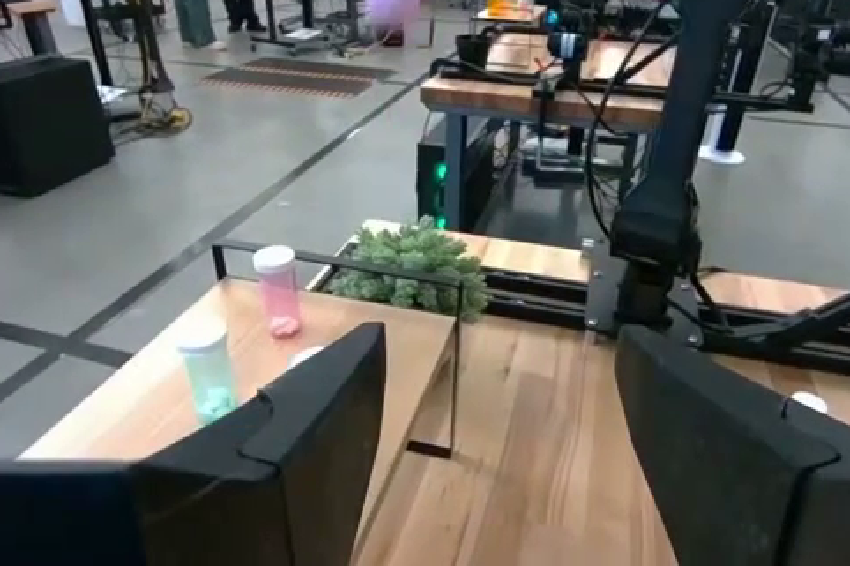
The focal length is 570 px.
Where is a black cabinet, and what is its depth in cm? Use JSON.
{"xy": [23, 122], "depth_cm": 259.6}
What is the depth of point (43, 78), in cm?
265.3
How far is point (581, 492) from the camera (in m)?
0.464
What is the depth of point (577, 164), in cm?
253.0
